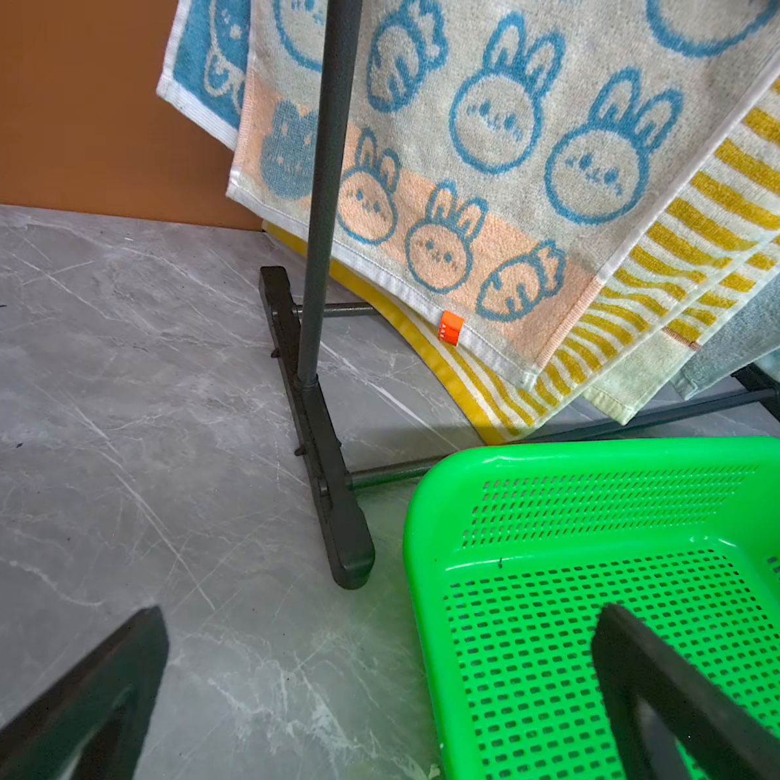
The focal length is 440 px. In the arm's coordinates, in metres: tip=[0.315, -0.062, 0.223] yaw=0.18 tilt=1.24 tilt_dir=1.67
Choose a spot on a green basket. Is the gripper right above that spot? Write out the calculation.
Green basket: at (724, 534)
Going straight down, the gripper lands at: (298, 751)
Error right in the image ≈ 0.354 m
Error up in the image ≈ 0.147 m
Image right, in the arm's axes = (cos(yaw), sin(yaw)) = (cos(0.18), sin(0.18)) = (0.984, 0.179)
Image up, in the arm's axes = (-sin(yaw), cos(yaw)) = (-0.179, 0.984)
Move = error right * image right + error up * image up = 0.354 * (0.984, 0.179) + 0.147 * (-0.179, 0.984) = (0.322, 0.208) m
Goal = tip + move = (0.315, -0.062) + (0.322, 0.208) = (0.637, 0.146) m
Length of the move = sqrt(0.322^2 + 0.208^2) = 0.383 m
Lined up (within 0.02 m)? 0.383 >= 0.02, so no
